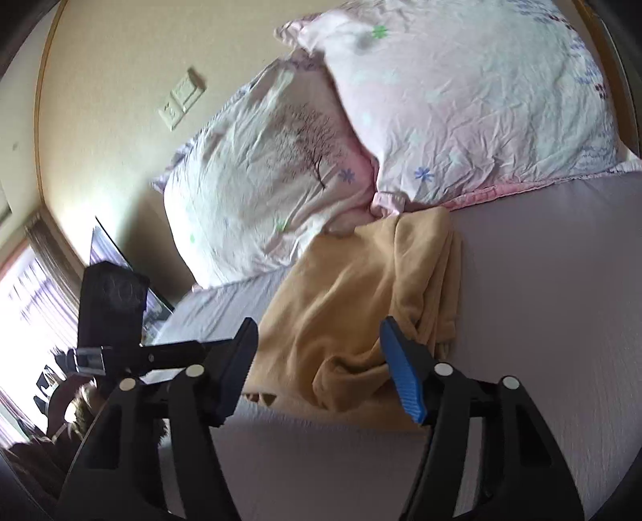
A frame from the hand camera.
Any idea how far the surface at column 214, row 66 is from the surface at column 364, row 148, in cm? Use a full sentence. The real-world distance between the surface at column 214, row 66 and the surface at column 364, row 148 is approximately 40.7 centimetres.
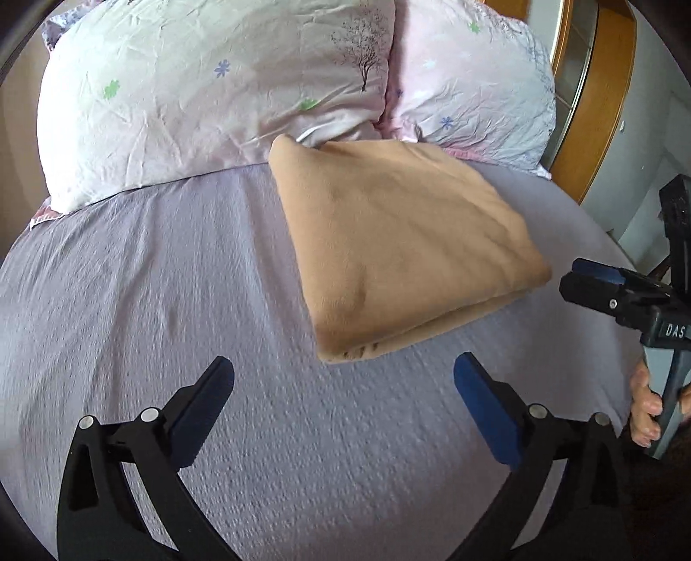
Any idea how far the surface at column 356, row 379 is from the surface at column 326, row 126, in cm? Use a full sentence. The real-world distance between the surface at column 356, row 379 and the surface at column 326, row 126 is approximately 29.7 centimetres.
